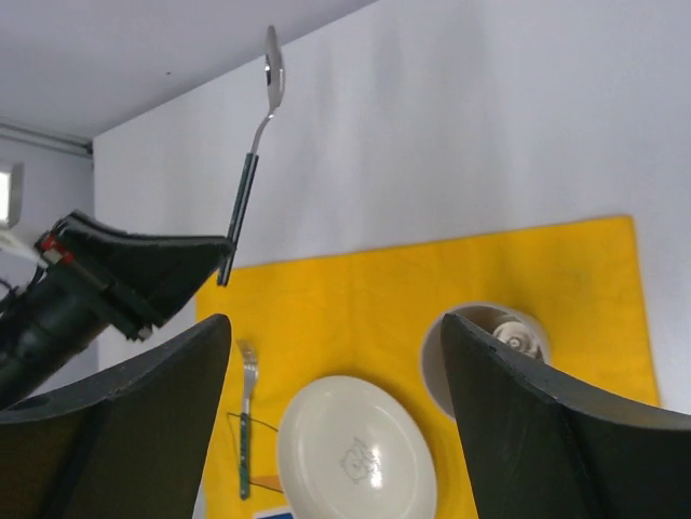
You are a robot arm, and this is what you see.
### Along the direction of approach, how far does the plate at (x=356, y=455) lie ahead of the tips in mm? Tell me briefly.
57 millimeters in the pointing direction.

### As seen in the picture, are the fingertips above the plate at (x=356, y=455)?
Yes.

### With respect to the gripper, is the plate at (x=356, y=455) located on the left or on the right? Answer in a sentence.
I'd say right.

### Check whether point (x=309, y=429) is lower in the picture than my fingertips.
Yes.

